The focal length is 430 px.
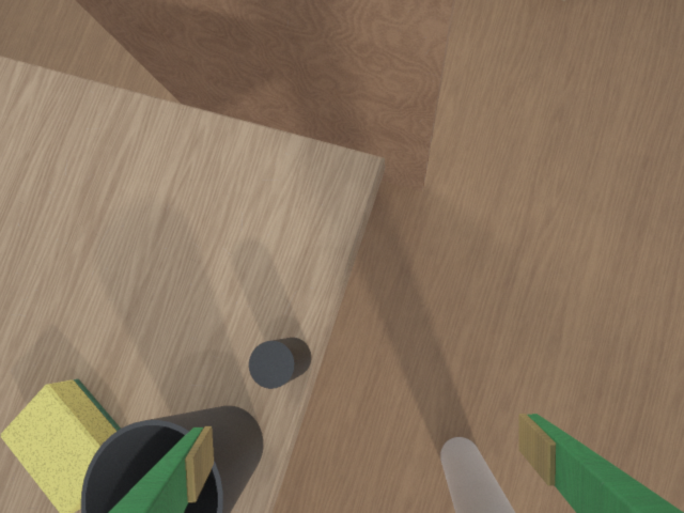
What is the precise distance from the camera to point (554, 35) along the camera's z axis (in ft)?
3.641

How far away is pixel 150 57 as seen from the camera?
2.702ft

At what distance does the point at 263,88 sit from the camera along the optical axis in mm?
795

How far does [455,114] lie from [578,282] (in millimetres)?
514

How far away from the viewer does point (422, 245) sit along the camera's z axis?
107.8 cm

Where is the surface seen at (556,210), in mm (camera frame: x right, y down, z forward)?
(522, -113, 1046)

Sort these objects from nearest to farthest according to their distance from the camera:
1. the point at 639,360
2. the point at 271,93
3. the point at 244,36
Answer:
the point at 244,36, the point at 271,93, the point at 639,360

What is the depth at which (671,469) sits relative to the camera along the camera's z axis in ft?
3.067

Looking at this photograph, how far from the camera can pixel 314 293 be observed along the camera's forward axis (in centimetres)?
37.1

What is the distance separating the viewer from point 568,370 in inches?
39.03

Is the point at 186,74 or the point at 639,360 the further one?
the point at 639,360

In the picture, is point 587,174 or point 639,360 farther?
point 587,174

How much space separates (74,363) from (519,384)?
0.919m

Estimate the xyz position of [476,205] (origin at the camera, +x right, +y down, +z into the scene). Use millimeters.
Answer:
(335, -127, 1074)

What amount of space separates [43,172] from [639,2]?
136.6 centimetres

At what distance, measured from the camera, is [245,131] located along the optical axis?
40.2 centimetres

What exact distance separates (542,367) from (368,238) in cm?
51.1
